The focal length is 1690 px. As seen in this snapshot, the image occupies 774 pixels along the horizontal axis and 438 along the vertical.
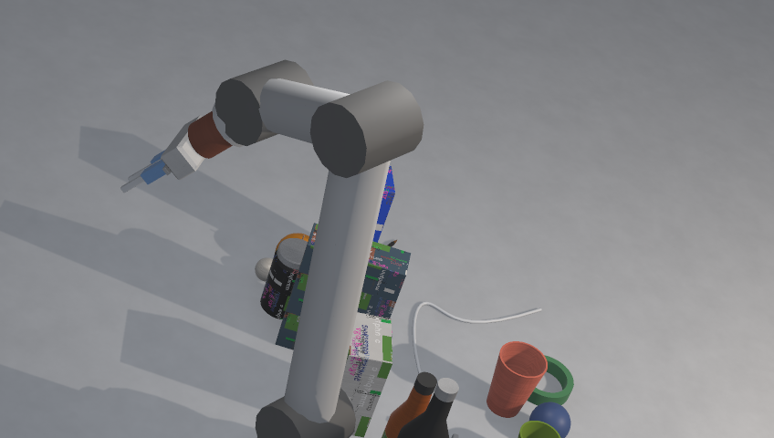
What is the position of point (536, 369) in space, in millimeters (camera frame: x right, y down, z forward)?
(240, 241, 2718)

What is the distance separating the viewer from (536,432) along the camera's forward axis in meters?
2.642

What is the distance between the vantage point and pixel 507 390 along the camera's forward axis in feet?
8.805

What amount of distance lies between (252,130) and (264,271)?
46.7 centimetres

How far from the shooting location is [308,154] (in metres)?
3.117

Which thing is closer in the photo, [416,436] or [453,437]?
[416,436]

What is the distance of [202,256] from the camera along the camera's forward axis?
2825 millimetres

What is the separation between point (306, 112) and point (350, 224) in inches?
6.38

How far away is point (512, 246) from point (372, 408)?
61.1cm

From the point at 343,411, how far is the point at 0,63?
1.067 meters

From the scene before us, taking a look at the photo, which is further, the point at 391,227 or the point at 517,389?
the point at 391,227

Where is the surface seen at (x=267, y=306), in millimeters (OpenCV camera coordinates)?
(-194, 142, 2747)

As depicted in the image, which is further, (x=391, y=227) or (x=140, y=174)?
(x=391, y=227)

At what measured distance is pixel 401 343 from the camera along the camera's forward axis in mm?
2796

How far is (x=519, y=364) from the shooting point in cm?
273.6

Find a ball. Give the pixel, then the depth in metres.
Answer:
[552, 417], 2.669 metres

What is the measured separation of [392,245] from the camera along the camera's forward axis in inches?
117.08

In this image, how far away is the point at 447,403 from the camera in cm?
230.9
